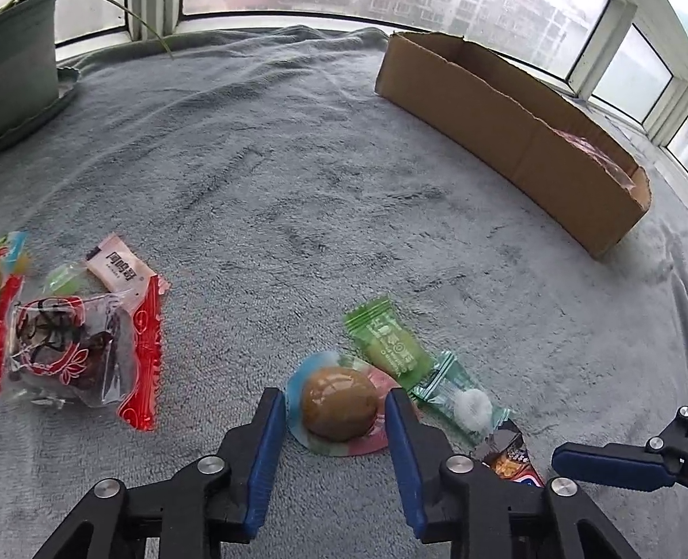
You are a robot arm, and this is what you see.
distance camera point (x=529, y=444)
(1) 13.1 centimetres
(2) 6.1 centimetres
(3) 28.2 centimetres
1
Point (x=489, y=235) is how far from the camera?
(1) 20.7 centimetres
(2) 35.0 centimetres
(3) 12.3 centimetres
1
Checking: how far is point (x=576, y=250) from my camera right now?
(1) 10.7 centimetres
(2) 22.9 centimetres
2
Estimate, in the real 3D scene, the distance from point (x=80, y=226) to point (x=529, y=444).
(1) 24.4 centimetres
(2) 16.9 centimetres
1
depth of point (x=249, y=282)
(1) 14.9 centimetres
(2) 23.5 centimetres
1
